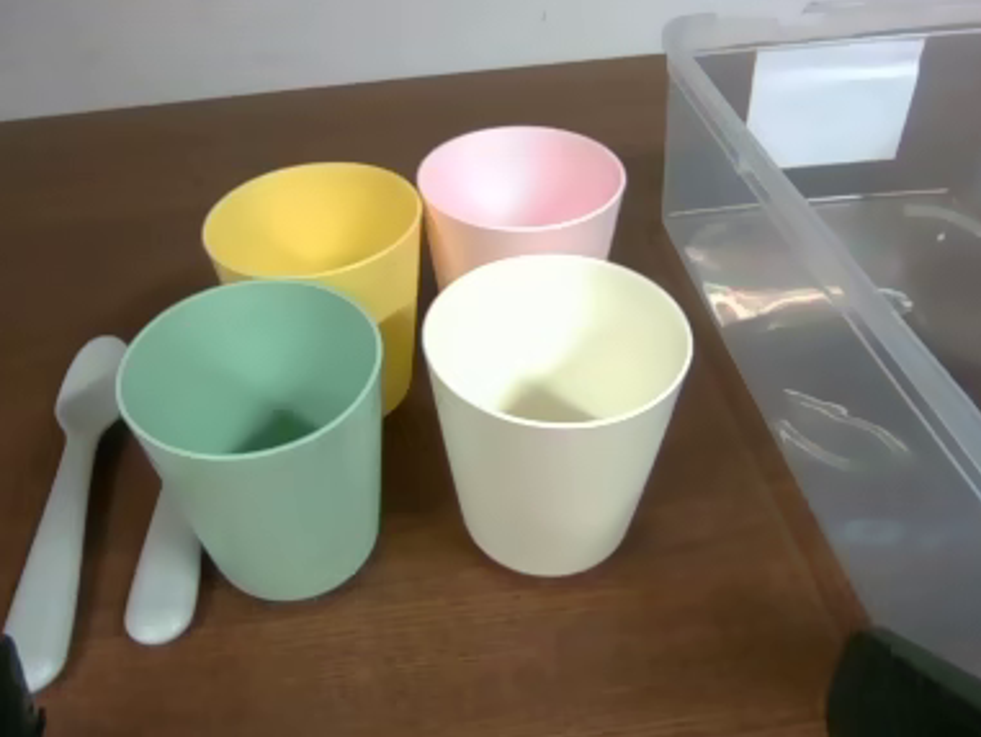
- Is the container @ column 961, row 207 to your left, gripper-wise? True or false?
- false
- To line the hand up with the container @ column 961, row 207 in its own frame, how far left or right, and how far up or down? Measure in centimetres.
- The in-plane displacement from the gripper axis to the container @ column 961, row 207 amounts to 26.6 centimeters to the right and 3.5 centimeters down.
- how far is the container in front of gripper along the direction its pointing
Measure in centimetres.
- Roughly 35.0 centimeters ahead of the tips.
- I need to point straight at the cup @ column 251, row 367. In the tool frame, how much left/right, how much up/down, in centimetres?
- Aligning the claw with the cup @ column 251, row 367 in the gripper's own frame takes 6.3 centimeters to the left and 4.7 centimeters down.
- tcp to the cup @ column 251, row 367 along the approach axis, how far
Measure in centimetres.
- Roughly 18.3 centimeters.
